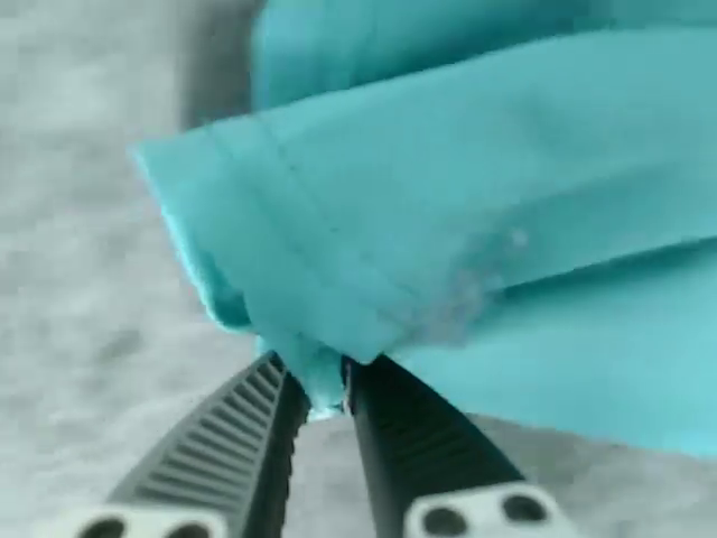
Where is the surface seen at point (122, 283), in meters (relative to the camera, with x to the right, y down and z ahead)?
(-0.053, 0.003, 0.114)

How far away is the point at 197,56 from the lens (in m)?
0.089

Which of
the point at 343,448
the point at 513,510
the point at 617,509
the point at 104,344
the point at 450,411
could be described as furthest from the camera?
the point at 617,509

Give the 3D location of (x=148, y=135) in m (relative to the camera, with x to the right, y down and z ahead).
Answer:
(-0.040, -0.026, 0.096)

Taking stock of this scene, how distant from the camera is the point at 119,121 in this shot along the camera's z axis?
3.67 inches

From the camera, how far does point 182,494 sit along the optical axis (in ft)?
0.257

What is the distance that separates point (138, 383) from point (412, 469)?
8.1 cm

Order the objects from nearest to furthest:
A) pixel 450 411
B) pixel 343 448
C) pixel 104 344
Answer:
pixel 450 411
pixel 104 344
pixel 343 448

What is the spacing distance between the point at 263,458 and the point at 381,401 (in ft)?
0.096

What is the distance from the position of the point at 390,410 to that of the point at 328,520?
9.4 cm

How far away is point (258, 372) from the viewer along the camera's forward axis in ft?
0.362

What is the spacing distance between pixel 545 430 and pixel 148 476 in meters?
0.117

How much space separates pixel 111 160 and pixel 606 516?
0.196 metres

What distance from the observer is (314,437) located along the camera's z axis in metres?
0.149

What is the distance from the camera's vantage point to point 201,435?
9.1 cm

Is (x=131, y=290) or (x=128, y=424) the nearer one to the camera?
(x=131, y=290)

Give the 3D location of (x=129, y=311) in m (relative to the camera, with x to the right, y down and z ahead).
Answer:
(-0.053, 0.009, 0.118)

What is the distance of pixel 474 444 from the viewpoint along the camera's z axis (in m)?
0.091

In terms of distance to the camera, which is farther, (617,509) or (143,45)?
(617,509)

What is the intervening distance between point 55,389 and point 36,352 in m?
0.013

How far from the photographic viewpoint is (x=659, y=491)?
17.7cm

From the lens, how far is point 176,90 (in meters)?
0.091

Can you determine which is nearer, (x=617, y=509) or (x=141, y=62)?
(x=141, y=62)
